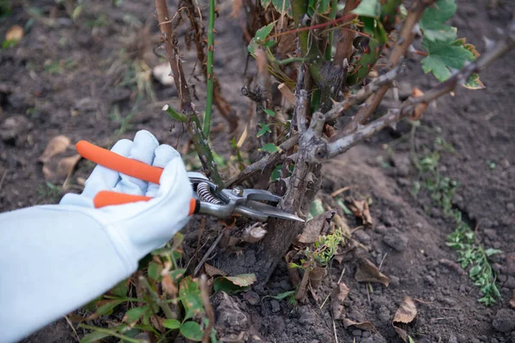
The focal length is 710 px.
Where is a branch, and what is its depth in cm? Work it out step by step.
Pixel: (303, 124)
Opposite edges: (226, 184), (397, 68)
Size in pixels = sqrt((397 - 226)^2 + (184 - 68)^2) = 207 px
True size: about 18.6 cm
Distance from the camera = focal length * true size / size in pixels = 710 * 18.6 / 207 = 63.8 cm
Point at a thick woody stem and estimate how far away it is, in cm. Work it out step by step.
Pixel: (417, 101)
Opposite edges: (311, 159), (513, 41)
Size in pixels = sqrt((513 - 311)^2 + (159 - 41)^2) = 234 px
True size: about 19.4 cm
Distance from the camera = focal length * true size / size in pixels = 710 * 19.4 / 234 = 58.9 cm
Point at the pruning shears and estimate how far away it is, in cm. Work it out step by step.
Pixel: (199, 183)
Opposite edges: (77, 151), (302, 219)
Size in pixels = sqrt((302 - 77)^2 + (219 - 151)^2) = 235 px
True size: about 21.6 cm
Distance from the camera = focal length * true size / size in pixels = 710 * 21.6 / 235 = 65.3 cm
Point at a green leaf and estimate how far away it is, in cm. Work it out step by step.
Pixel: (444, 57)
Opposite edges: (422, 59), (473, 55)
Size in pixels = sqrt((473 - 422)^2 + (59 - 55)^2) = 51 px
True size: about 4.3 cm
Distance from the camera = focal length * true size / size in pixels = 710 * 4.3 / 51 = 59.9 cm
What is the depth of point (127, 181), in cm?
64.8
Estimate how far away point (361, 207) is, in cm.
85.6
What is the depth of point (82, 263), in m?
0.581
